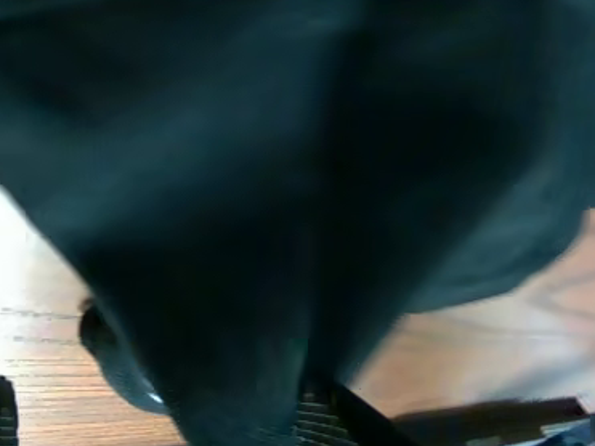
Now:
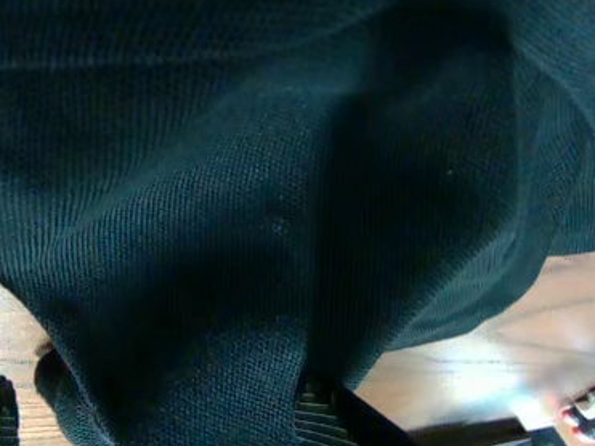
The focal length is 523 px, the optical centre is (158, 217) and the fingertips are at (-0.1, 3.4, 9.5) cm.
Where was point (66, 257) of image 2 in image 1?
[103, 211]
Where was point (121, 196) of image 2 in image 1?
[152, 139]
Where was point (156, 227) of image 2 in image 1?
[182, 179]
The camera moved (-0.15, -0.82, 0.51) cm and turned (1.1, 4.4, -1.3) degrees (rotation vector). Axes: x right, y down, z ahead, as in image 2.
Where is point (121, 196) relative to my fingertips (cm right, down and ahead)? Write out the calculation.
Same point in image 1: (152, 139)
Lens distortion: small
Corrected for the turn = (152, 139) rotated by (-1.1, -4.4, 1.3) degrees = (113, 148)
Disparity in y = 148 - 196 = -48 px
Pixels from centre = 148 - 217 = -69 px
Depth = (focal length * move down - pixels from centre * move ahead) / disparity = (523 * (-0.82) - (-69) * 0.51) / (-48) = (-428.86 - (-35.19)) / (-48) = -393.67 / (-48) = 8.2 cm
Right of the camera = (x - centre x) * depth / focal length = (121 - 158) * 8.2 / 523 = -0.6 cm
Down from the camera = (y - centre y) * depth / focal length = (196 - 217) * 8.2 / 523 = -0.3 cm
Offset = (right, down, depth) - fingertips = (-0.6, -0.3, 8.2) - (-0.1, 3.4, 9.5) = (-0.5, -3.7, -1.3) cm
Would the fingertips close on that exact spot? no
